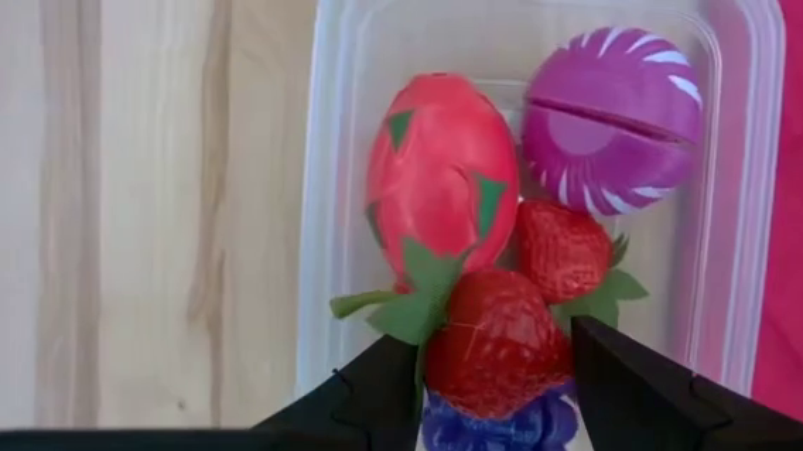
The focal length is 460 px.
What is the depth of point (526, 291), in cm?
9.8
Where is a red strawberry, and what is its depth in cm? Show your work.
Position in the image: (499, 359)
Edge pixels: (427, 384), (546, 308)
Size in the image = sqrt((546 - 427)^2 + (384 - 308)^2) = 141 px
Physical size: about 3.0 cm
Distance from the camera = focal length * physical size / size in the image = 460 * 3.0 / 141 = 9.8 cm
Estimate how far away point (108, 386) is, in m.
0.176
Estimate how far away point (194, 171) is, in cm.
17.0
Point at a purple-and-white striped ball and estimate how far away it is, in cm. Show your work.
Position in the image: (612, 118)
Edge pixels: (612, 27), (612, 214)
Size in the image = 214 - 27 = 187 px
Physical size: about 5.3 cm
Distance from the camera = focal length * physical size / size in the image = 460 * 5.3 / 187 = 13.0 cm
